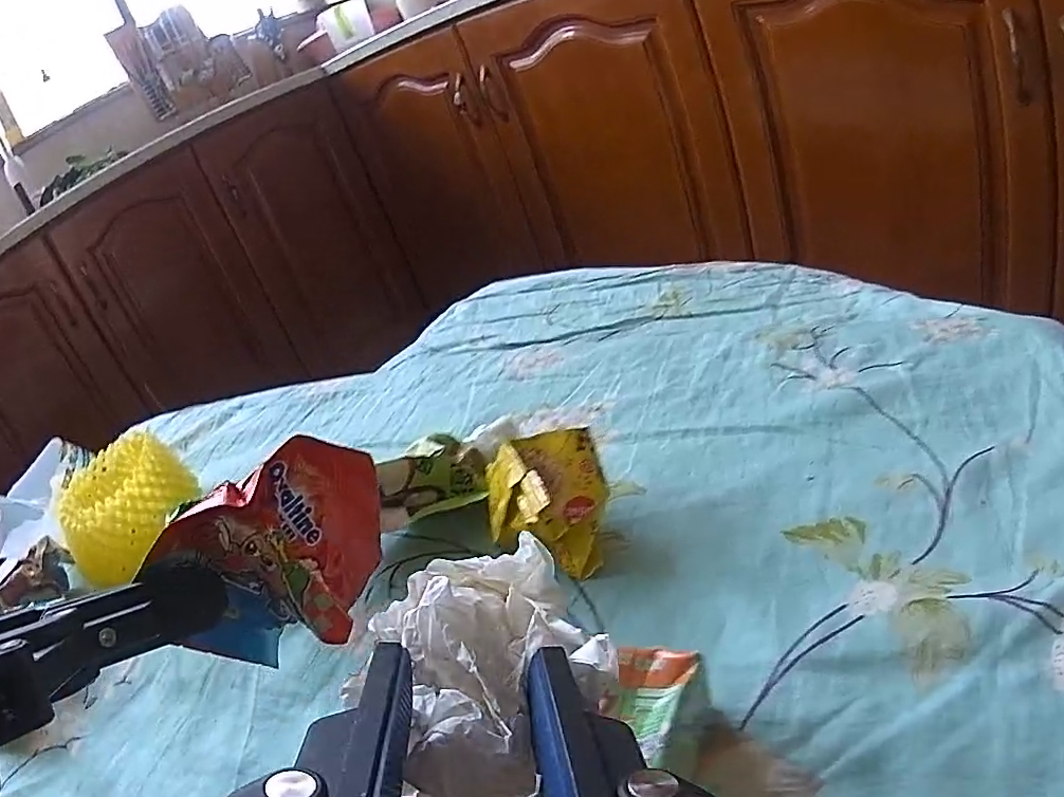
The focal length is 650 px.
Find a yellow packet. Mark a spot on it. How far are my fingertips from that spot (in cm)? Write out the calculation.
Where the fingertips would meet: pixel (468, 675), depth ≈ 12.9 cm
Yellow packet: pixel (534, 482), depth ≈ 23.5 cm
Forward = object depth - fingertip depth = 23.5 - 12.9 = 10.6 cm
Right of the fingertips ≈ 2.5 cm
Down from the fingertips ≈ -4.1 cm
Straight-line distance = √(forward² + right² + down²) = √(10.6² + 2.5² + (-4.1)²) = 11.6 cm
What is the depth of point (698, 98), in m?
0.736
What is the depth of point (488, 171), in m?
1.126
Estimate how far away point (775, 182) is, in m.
0.742
